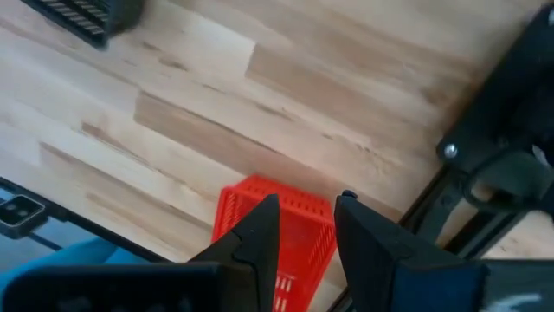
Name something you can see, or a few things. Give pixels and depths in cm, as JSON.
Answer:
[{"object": "red basket", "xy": [303, 246], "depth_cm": 32.9}]

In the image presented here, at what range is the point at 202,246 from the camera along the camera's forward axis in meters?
0.371

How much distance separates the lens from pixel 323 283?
13.98 inches

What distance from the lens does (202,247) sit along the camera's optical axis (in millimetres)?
372

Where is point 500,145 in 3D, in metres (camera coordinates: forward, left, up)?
(0.211, -0.167, 0.009)

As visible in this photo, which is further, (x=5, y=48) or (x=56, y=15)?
(x=5, y=48)

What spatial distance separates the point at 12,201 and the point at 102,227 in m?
0.115

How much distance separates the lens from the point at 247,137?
0.294 meters

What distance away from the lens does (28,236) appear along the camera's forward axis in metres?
0.381

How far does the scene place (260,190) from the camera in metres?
0.270

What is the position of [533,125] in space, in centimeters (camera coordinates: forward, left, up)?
(17.9, -16.2, 2.1)

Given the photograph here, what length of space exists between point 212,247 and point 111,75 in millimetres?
301

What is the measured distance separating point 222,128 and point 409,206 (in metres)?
0.212

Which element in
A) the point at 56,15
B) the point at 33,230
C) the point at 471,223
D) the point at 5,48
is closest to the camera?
the point at 56,15

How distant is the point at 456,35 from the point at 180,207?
1.104ft

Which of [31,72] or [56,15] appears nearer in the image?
[56,15]

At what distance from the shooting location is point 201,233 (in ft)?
1.189

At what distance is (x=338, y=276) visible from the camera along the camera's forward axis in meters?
0.348
